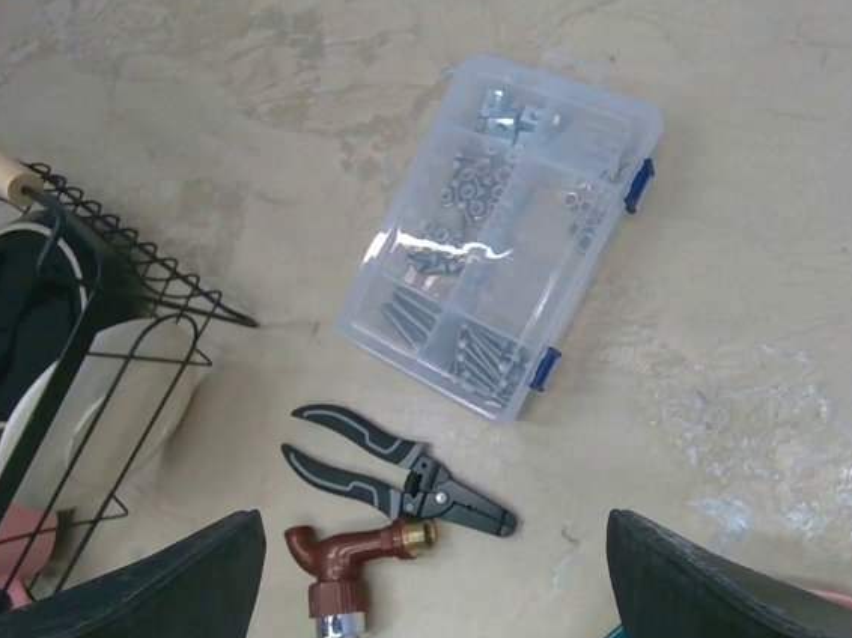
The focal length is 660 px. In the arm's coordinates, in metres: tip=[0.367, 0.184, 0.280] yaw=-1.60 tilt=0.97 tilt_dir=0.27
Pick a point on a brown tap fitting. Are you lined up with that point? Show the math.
Brown tap fitting: at (333, 559)
Where the gripper would land if it went straight down: (608, 489)
Gap right in the picture: about -0.173 m
Gap up in the picture: about -0.044 m
Picture right, in the arm's axes = (cos(yaw), sin(yaw)) = (cos(-1.60), sin(-1.60)) = (-0.029, -1.000)
Picture up, in the arm's axes = (-sin(yaw), cos(yaw)) = (1.000, -0.029)
Move = gap right * picture right + gap up * picture up = -0.173 * (-0.029, -1.000) + (-0.044) * (1.000, -0.029) = (-0.039, 0.174) m
Goal = tip + move = (0.367, 0.184) + (-0.039, 0.174) = (0.328, 0.358) m
Distance to move = sqrt((-0.039)^2 + 0.174^2) = 0.178 m
Lined up (within 0.02 m)? 0.178 >= 0.02, so no
